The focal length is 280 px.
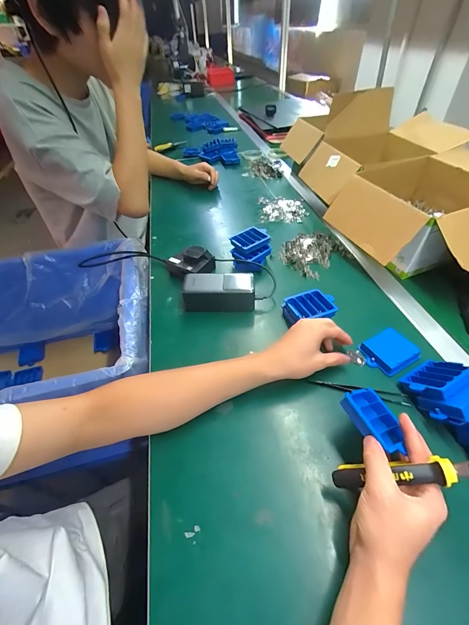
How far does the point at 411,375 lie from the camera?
0.402m

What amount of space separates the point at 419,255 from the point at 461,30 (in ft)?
3.345

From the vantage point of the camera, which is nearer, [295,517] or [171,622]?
[171,622]

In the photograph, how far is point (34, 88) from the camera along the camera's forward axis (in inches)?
21.68

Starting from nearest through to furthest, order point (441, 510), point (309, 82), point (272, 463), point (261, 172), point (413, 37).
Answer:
point (441, 510) → point (272, 463) → point (261, 172) → point (413, 37) → point (309, 82)

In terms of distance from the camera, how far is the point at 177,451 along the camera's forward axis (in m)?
0.355

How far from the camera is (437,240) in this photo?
0.506 m

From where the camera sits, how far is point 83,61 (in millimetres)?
568

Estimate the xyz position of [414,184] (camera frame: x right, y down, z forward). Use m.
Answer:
(0.414, -0.295, 0.650)

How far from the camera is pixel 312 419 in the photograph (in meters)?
0.378

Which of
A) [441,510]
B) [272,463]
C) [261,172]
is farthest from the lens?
[261,172]

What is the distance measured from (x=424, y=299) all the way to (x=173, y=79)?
2225 millimetres

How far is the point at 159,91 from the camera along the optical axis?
73.49 inches

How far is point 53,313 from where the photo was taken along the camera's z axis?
72.1 centimetres

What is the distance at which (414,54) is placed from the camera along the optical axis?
1152 mm

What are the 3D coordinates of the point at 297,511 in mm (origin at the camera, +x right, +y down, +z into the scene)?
(69, 218, 310)

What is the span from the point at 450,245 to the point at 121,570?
73.3 centimetres

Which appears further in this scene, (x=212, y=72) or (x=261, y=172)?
(x=212, y=72)

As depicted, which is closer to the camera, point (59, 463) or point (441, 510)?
point (441, 510)

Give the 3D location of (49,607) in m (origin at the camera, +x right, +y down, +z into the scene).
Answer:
(-0.205, 0.327, 0.313)

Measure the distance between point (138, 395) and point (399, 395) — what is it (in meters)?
0.349

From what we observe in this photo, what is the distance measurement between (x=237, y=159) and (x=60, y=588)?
1.142 metres

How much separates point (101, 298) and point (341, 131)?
2.545 feet
